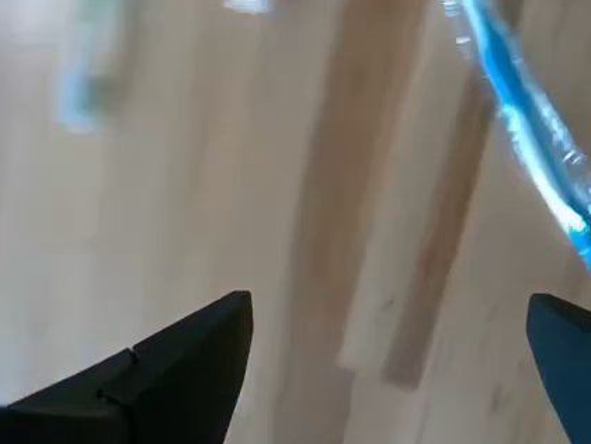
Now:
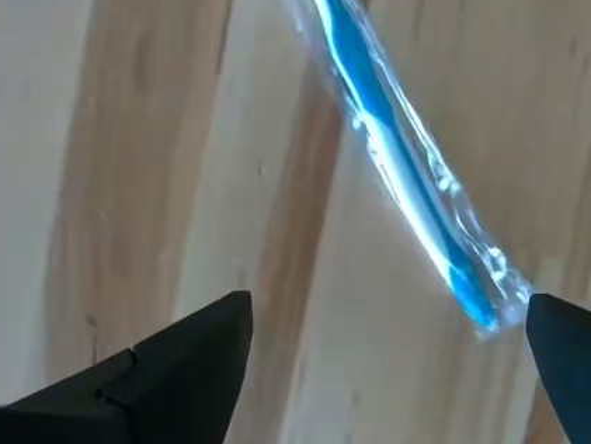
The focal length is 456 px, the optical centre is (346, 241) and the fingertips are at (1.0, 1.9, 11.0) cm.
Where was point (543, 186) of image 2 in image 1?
out of view
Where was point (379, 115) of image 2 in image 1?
[517, 106]
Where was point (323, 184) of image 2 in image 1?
[473, 161]
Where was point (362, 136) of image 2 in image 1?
[504, 125]
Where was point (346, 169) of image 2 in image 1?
[491, 153]
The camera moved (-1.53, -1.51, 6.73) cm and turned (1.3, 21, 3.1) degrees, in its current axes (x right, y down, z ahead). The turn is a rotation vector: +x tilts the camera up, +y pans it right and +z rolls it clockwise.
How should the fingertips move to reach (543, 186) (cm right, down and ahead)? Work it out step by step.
In image 1: out of view, so can't triangulate
Estimated depth ≈ 16.2 cm
Right of the camera = (x - centre x) × depth / focal length = (543 - 346) × 16.2 / 456 = 7.0 cm
Down from the camera = (y - centre y) × depth / focal length = (186 - 241) × 16.2 / 456 = -2.0 cm
From the fingertips = (right, down, depth) - fingertips = (7.0, -2.0, 16.2) - (1.0, 1.9, 11.0) = (6.0, -3.9, 5.2) cm
Between the fingers? no
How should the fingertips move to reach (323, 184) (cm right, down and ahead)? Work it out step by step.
In image 1: (473, 161)
Lens distortion: small
Without the rotation = (473, 161) rotated by (-1.3, -21, -3.1) degrees = (298, 172)
Shift in x = 298 - 323 = -25 px
Pixels from centre = 298 - 346 = -48 px
Depth = (focal length × move right - pixels from centre × move ahead) / shift = (456 × (-1.53) - (-48) × 6.73) / (-25) = (-697.68 - (-323.04)) / (-25) = -374.64 / (-25) = 15.0 cm
Right of the camera = (x - centre x) × depth / focal length = (323 - 346) × 15.0 / 456 = -0.8 cm
Down from the camera = (y - centre y) × depth / focal length = (184 - 241) × 15.0 / 456 = -1.9 cm
From the fingertips = (right, down, depth) - fingertips = (-0.8, -1.9, 15.0) - (1.0, 1.9, 11.0) = (-1.8, -3.8, 4.0) cm
Between the fingers? no
